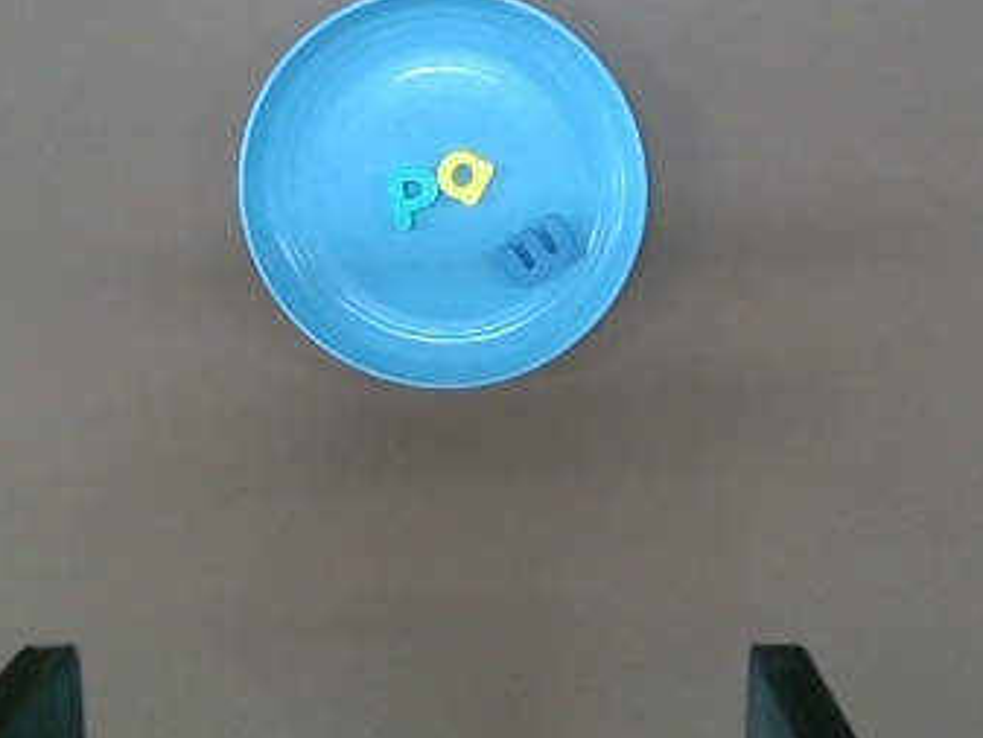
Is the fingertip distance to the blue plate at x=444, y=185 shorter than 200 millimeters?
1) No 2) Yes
1
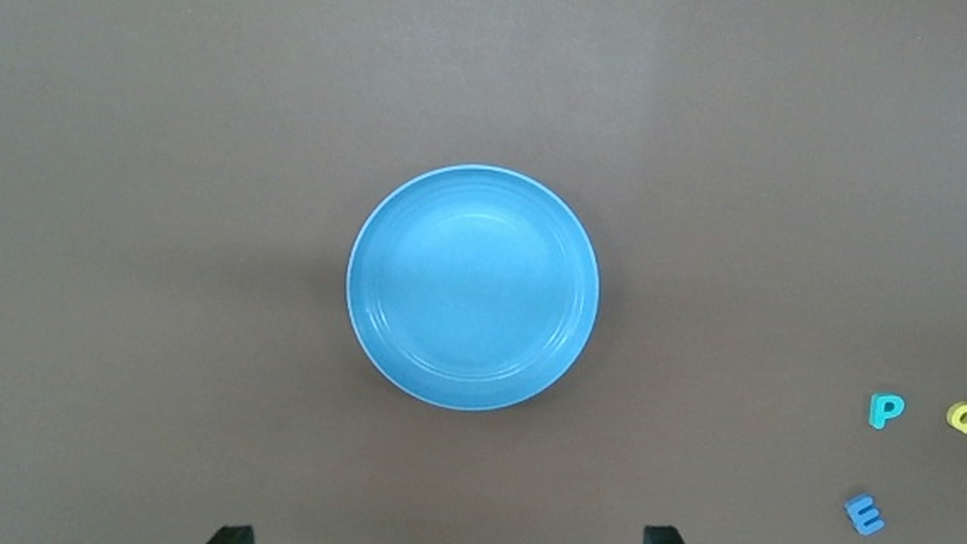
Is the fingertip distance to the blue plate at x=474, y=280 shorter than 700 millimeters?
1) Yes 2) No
1
